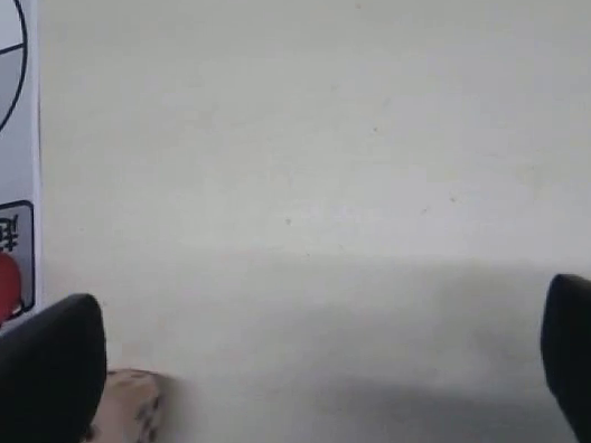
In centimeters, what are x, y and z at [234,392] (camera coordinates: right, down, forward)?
(-2.3, 6.4, 21.3)

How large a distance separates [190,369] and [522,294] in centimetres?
12.6

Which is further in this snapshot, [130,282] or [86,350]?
[130,282]

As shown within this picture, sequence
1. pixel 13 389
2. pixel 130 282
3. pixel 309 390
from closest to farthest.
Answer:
pixel 13 389 < pixel 309 390 < pixel 130 282

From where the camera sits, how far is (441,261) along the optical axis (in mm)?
192

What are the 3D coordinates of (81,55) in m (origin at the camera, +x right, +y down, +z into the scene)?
(-0.099, -0.077, 0.254)

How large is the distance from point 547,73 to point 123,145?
0.17 meters

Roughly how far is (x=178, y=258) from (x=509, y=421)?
13.4cm

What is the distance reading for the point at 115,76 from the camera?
246 mm

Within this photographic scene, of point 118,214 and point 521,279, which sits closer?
point 521,279

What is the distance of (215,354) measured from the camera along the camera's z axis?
0.22 metres

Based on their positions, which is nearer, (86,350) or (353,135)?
(86,350)

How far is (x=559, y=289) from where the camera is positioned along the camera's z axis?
0.11 metres

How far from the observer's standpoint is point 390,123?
0.664 ft

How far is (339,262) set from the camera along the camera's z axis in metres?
0.20

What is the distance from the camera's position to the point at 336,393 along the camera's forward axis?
7.87 inches

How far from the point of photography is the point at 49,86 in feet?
0.85

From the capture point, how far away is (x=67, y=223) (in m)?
0.25

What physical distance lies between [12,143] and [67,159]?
34 millimetres

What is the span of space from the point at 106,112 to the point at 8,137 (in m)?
0.06

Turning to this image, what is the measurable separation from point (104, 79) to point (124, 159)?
0.04 metres

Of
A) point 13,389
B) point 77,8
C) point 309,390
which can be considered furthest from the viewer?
point 77,8

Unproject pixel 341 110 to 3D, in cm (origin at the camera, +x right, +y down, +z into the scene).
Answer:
(1.8, -4.3, 20.9)
